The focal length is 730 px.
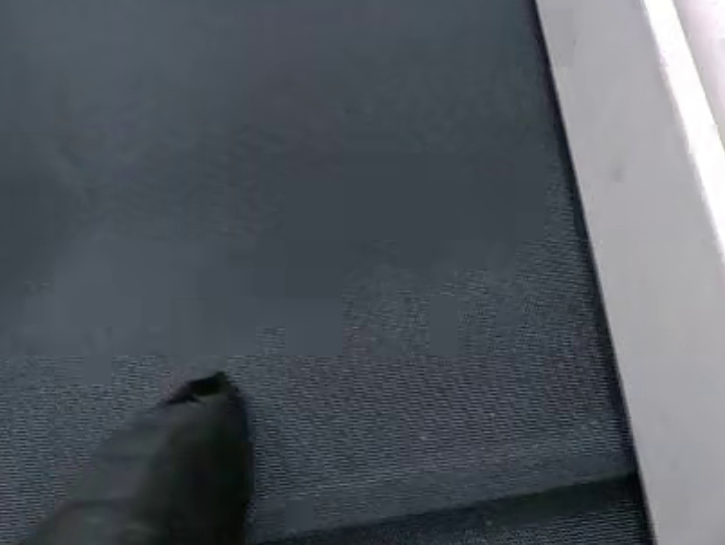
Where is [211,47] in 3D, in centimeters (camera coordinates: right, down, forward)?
(-2.9, -4.3, 14.7)

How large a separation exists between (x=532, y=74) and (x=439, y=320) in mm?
50

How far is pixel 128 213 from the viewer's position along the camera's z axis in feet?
0.440

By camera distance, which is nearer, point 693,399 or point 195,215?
point 693,399

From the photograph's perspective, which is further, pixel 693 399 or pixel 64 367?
pixel 64 367

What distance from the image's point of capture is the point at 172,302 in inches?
4.64

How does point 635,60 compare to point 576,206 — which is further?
point 576,206

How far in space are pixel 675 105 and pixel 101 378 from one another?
0.286 ft

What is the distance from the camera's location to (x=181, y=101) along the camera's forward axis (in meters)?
0.143

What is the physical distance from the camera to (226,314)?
11.5 cm

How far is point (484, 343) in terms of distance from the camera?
10.8cm

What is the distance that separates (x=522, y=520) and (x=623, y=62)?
5.9cm

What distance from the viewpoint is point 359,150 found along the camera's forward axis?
135 mm

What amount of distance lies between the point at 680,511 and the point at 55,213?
0.111 metres

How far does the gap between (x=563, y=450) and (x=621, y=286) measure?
0.024 meters

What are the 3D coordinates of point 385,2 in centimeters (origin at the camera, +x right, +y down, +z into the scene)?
(0.5, -5.3, 14.8)

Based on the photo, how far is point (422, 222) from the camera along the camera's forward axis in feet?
0.392

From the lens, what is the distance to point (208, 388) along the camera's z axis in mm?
103

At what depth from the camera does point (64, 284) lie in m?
0.123

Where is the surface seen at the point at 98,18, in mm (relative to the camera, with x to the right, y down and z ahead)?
(-52, -50, 152)

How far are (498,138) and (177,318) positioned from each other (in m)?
0.061
